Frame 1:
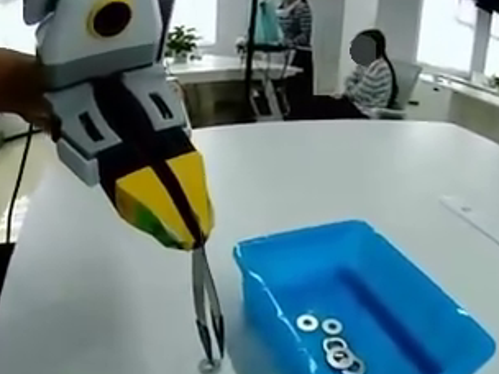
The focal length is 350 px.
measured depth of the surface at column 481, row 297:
27.2 cm
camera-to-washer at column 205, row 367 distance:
21.2 cm
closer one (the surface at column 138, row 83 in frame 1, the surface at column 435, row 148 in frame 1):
The surface at column 138, row 83 in frame 1
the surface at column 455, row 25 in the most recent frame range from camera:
434.5 cm
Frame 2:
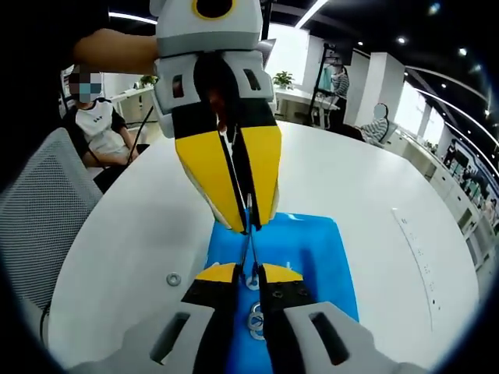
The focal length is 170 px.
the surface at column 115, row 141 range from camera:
62.3 cm
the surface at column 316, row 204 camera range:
25.3 cm
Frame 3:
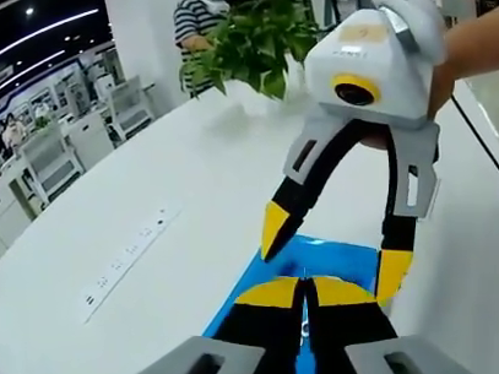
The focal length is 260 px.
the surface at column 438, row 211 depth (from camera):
28.2 cm
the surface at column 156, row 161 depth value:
70.2 cm
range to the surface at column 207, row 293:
30.9 cm
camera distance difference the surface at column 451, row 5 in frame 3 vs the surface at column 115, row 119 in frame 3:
87.5 cm
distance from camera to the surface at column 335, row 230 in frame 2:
14.7 cm
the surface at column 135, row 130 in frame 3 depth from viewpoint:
250.7 cm
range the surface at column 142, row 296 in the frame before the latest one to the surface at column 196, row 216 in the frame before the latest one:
12.6 cm
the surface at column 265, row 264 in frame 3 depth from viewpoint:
27.5 cm
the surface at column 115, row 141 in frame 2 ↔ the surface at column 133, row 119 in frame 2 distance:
299.8 cm
